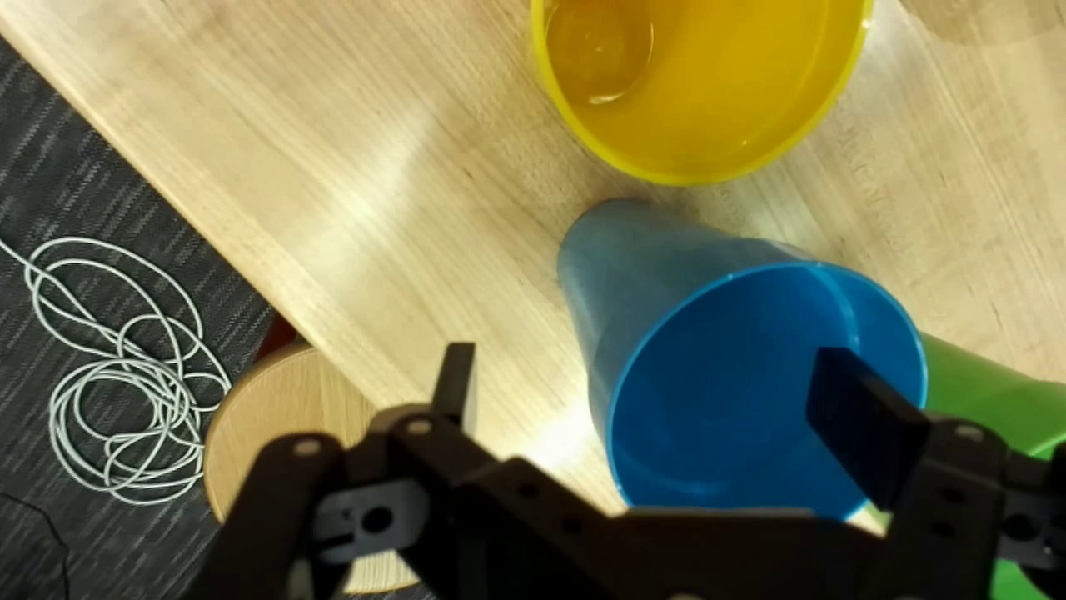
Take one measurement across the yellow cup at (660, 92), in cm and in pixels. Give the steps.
True size ≈ 7.7 cm
Opposite edges: (547, 92), (839, 92)
Size in pixels = 839 - 547 = 292 px
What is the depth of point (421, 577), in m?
0.109
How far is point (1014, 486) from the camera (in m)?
0.109
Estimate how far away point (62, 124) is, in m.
1.128
